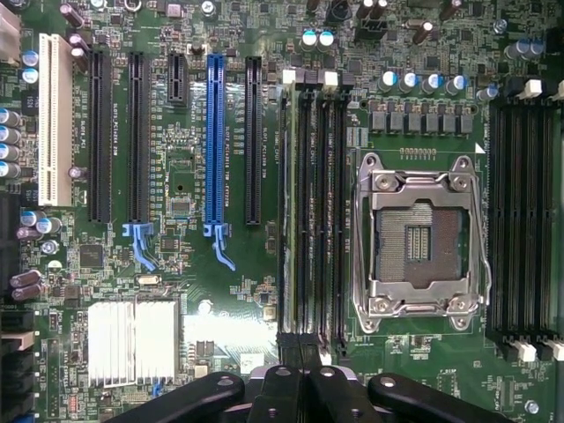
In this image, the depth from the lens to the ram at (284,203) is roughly 20 centimetres.
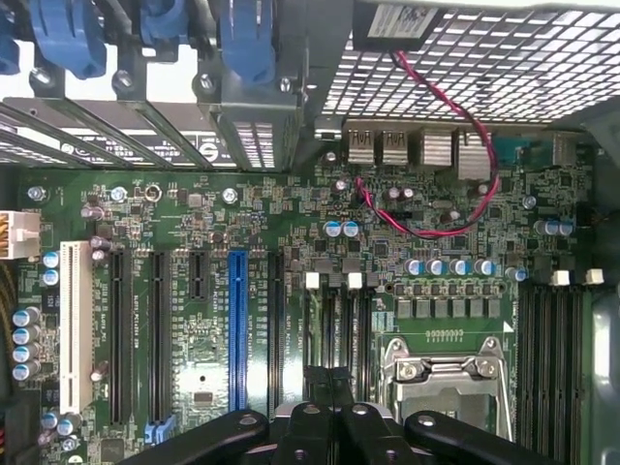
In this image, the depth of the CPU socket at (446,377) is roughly 21 centimetres.
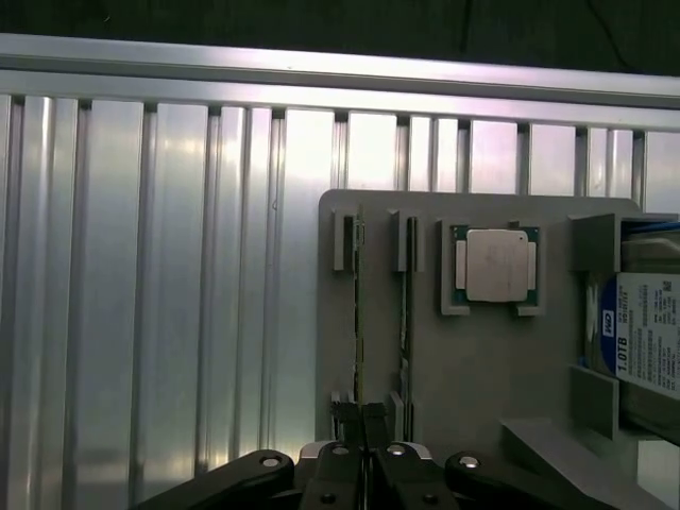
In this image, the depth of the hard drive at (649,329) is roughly 21 centimetres.
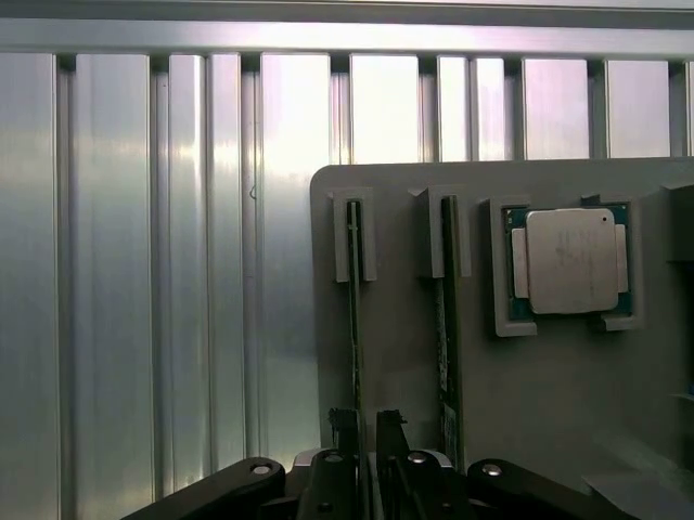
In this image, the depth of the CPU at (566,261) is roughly 17 centimetres.
